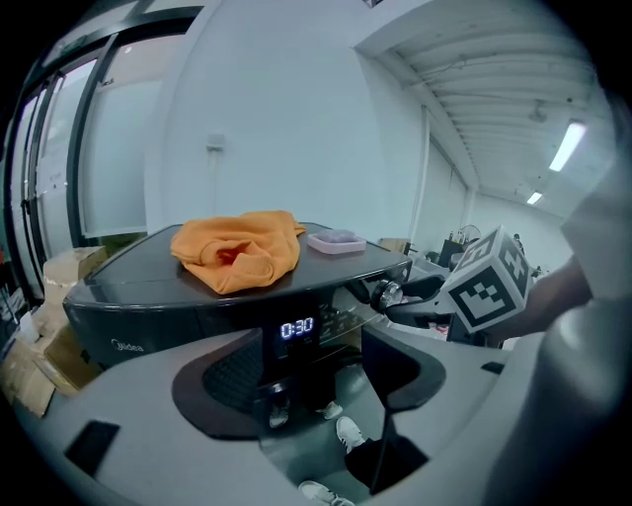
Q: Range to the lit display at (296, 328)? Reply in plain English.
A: I'd say 16.4 cm.
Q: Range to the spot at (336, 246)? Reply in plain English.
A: That's 28.0 cm.
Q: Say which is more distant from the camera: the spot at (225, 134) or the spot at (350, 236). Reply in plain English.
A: I think the spot at (225, 134).
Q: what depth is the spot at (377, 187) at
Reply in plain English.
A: The camera is 117.4 cm from the spot at (377, 187).
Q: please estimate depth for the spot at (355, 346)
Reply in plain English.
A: Maybe 25.1 cm.
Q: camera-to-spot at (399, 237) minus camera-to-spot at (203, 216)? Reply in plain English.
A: The spot at (399, 237) is 89.7 cm farther back.
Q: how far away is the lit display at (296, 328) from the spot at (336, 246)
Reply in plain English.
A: My estimate is 16.6 cm.
